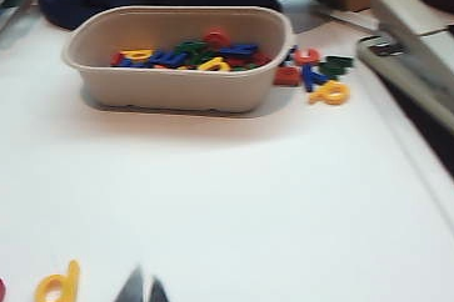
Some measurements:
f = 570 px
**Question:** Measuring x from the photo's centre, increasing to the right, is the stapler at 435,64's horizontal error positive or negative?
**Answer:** positive

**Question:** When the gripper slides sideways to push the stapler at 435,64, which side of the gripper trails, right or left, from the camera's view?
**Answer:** left

